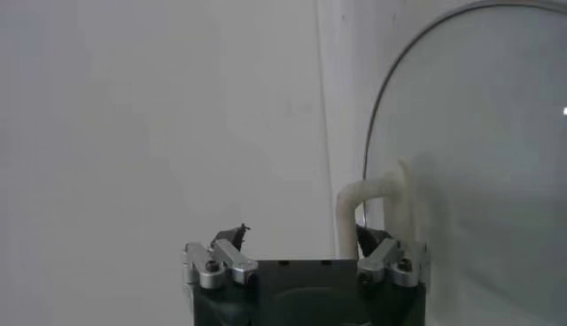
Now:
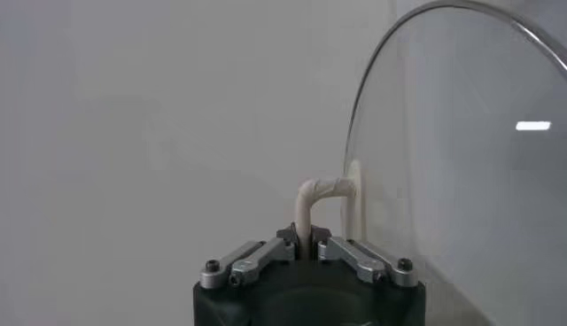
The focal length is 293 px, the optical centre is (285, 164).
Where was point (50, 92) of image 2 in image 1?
out of view
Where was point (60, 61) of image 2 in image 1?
out of view
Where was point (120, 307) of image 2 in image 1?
out of view
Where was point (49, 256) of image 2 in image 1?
out of view
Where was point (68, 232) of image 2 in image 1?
out of view
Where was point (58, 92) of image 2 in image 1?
out of view
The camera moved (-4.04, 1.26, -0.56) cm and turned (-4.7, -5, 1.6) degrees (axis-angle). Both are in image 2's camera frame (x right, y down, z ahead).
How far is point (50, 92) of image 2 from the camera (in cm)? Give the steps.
In image 1: out of view, so can't triangulate
Depth ~ 46.9 cm
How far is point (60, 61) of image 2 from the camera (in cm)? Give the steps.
In image 1: out of view, so can't triangulate
Depth ~ 46.9 cm
